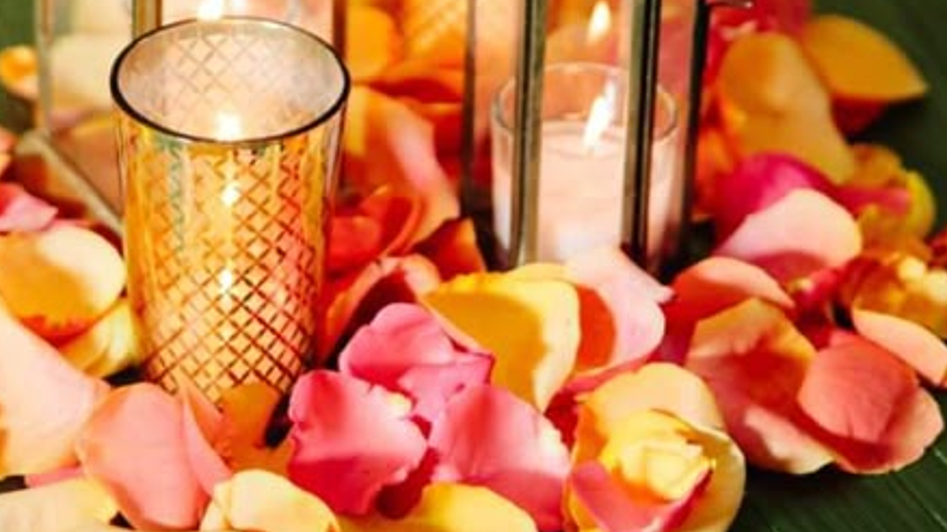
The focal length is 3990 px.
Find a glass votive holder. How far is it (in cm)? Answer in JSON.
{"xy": [228, 195], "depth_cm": 118.1}
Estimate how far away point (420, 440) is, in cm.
117.3
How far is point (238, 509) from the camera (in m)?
1.154
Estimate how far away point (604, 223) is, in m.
1.252
